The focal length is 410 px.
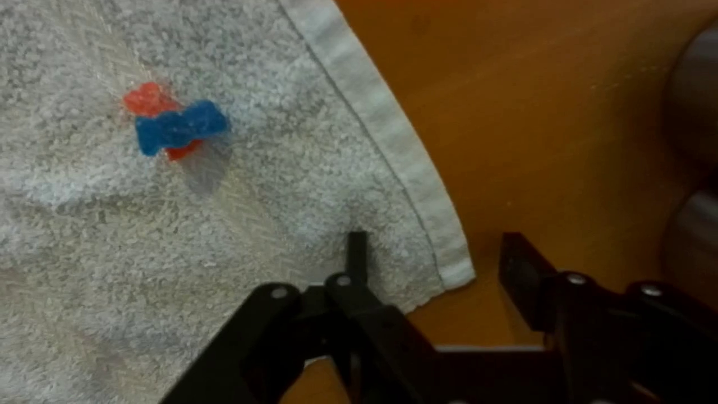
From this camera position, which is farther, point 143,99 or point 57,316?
point 57,316

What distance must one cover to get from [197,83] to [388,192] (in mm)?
78

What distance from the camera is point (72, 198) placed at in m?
0.151

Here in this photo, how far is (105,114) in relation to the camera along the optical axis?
0.142 m

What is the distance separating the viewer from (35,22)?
0.130 metres

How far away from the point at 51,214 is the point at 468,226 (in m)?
0.160

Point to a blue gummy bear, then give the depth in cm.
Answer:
(180,128), 13.4 cm

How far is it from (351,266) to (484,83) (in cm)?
8.1

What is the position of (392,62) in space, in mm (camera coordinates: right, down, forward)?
(11, -50, 144)

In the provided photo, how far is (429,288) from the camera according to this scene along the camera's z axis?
6.91 inches

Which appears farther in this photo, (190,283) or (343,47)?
(190,283)

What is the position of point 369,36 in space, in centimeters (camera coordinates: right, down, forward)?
(0.3, -5.8, 14.1)

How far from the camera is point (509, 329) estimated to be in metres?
0.188

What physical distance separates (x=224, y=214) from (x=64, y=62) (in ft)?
0.234

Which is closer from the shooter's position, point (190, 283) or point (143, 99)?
point (143, 99)

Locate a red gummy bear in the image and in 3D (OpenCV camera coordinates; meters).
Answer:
[147, 100], at (-0.071, -0.035, 0.137)

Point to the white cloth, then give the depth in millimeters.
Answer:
(111, 252), 160 millimeters

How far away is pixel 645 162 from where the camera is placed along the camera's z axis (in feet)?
0.536

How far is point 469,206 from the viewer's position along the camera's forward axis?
0.166 meters

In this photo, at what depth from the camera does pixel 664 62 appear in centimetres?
15.0
